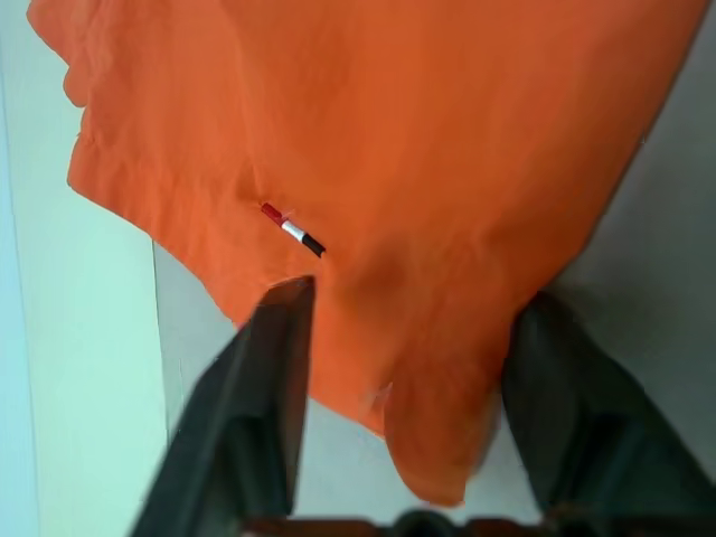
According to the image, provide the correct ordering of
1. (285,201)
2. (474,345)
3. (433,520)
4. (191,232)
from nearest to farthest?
(433,520), (474,345), (285,201), (191,232)

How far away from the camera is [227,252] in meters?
0.15

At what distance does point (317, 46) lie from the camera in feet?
0.34

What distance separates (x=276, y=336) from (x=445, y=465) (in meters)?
0.05

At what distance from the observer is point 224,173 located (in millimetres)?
158

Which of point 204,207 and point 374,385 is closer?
point 374,385

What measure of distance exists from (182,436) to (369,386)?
5.2 cm

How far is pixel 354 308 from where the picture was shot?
11.1 cm

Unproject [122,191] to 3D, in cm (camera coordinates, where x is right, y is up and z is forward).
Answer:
(-10.6, 3.7, 20.1)

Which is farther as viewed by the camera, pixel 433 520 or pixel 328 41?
pixel 328 41

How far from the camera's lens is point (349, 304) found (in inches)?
4.41

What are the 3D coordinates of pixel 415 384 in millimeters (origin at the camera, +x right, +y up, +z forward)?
(13, -24, 93)

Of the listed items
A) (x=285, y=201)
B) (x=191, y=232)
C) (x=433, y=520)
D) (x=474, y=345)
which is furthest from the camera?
(x=191, y=232)

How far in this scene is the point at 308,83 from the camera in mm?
109

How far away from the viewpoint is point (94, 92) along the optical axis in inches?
7.80

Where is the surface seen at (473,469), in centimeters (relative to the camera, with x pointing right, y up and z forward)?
(2.5, -4.2, 9.3)

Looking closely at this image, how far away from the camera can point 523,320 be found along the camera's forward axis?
0.251 feet

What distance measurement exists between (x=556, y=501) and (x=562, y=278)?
4.0cm

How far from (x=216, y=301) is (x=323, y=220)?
6.4 centimetres

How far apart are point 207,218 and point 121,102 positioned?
8.0 centimetres

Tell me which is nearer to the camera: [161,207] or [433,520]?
[433,520]

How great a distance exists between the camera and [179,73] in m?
0.18

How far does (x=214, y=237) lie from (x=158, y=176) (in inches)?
2.16
